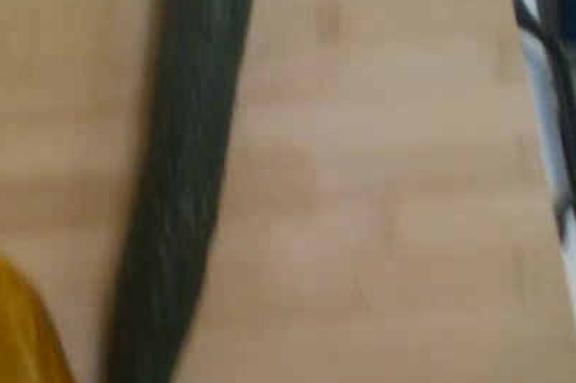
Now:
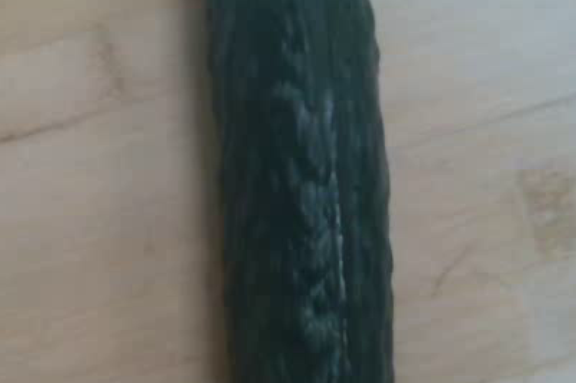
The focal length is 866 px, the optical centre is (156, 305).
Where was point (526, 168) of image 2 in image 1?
[320, 4]
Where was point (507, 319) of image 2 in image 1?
[294, 78]
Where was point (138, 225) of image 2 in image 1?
out of view
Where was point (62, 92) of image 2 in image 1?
out of view
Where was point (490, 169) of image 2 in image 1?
[301, 2]
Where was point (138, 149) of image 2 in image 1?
out of view
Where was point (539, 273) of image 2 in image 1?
[315, 58]
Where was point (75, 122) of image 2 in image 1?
out of view
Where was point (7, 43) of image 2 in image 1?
out of view
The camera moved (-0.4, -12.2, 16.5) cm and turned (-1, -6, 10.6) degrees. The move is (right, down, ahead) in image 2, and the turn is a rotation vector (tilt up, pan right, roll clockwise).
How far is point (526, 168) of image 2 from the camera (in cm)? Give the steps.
Match in image 1: (320, 4)
Lens distortion: small
With the camera's turn undone = (320, 4) rotated by (1, 6, -10.6) degrees = (355, -54)
Disparity in y = -54 - 168 = -222 px
Pixels from centre = -54 - 305 = -359 px
Depth = (focal length * move down - pixels from centre * move ahead) / disparity = (866 * (-12.2) - (-359) * 16.5) / (-222) = (-10565.2 - (-5923.5)) / (-222) = -4641.7 / (-222) = 20.9 cm
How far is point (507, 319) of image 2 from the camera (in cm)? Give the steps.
Match in image 1: (294, 78)
Lens distortion: small
With the camera's turn undone = (294, 78) rotated by (1, 6, -10.6) degrees = (342, 27)
Disparity in y = 27 - 319 = -292 px
Pixels from centre = 27 - 305 = -278 px
Depth = (focal length * move down - pixels from centre * move ahead) / disparity = (866 * (-12.2) - (-278) * 16.5) / (-292) = (-10565.2 - (-4587)) / (-292) = -5978.2 / (-292) = 20.5 cm
